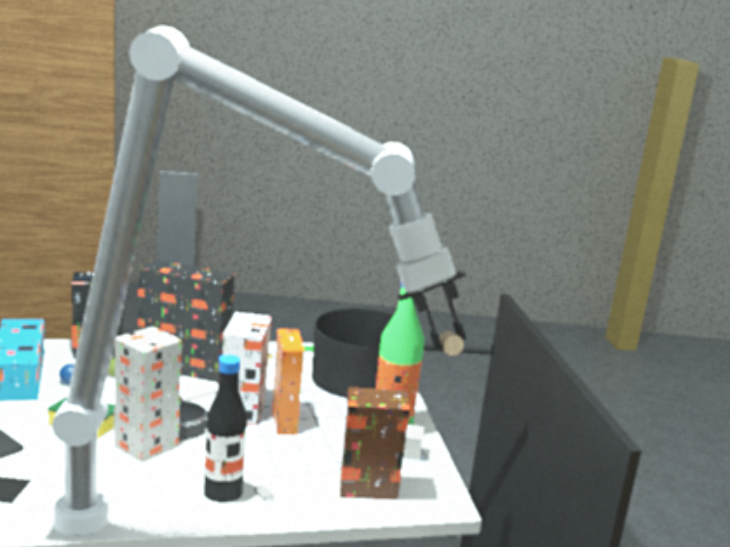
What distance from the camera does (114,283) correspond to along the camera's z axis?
4.066 ft

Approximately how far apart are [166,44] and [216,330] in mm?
767

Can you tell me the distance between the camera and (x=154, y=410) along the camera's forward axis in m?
1.53

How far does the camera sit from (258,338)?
162.3 centimetres

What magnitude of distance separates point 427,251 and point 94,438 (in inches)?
20.88

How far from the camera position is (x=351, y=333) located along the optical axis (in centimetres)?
196.4

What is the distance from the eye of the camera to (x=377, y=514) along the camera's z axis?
4.759ft

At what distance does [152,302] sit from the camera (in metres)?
1.81

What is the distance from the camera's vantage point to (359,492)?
4.867 feet

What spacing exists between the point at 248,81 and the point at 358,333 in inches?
34.91

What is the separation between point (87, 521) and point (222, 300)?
1.757ft

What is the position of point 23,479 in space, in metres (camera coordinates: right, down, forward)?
(-0.510, 0.313, 1.470)

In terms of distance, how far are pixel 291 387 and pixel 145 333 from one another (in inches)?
10.17

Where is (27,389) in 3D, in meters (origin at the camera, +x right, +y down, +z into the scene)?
(-0.581, 0.203, 1.698)

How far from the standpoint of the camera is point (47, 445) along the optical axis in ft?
5.17

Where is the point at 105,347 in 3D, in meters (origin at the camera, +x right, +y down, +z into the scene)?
(-0.338, 0.098, 1.274)

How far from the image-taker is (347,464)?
146.5cm
